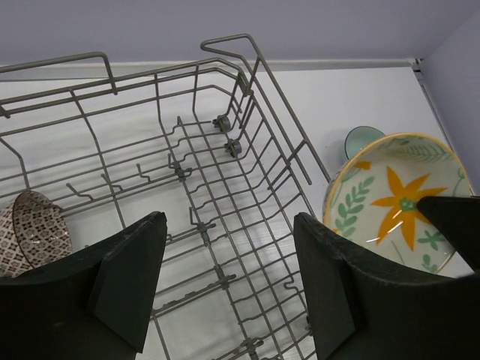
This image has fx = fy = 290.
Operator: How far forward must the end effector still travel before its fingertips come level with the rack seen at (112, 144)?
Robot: 11.1 in
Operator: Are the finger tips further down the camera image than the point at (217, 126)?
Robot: yes
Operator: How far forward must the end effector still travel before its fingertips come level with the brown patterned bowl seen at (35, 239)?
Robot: 4.3 in
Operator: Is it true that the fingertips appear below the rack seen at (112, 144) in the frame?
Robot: yes
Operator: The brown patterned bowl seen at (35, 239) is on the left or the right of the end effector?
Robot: left
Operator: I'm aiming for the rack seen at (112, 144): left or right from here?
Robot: left
